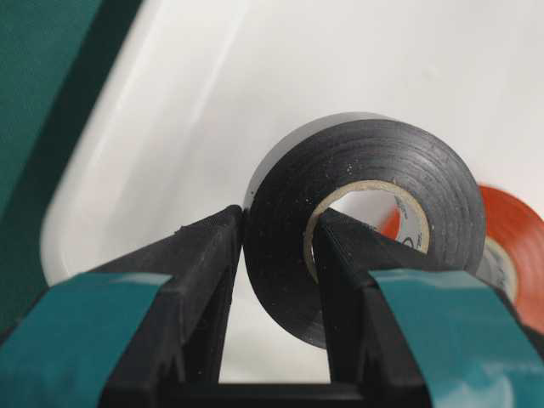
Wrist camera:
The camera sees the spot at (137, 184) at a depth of 21.8 centimeters.
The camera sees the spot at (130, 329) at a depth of 7.8 centimeters.
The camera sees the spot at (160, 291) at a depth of 8.7 centimeters.
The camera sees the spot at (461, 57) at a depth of 22.9 centimeters.
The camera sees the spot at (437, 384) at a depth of 6.7 centimeters.
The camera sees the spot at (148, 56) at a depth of 19.4 centimeters.
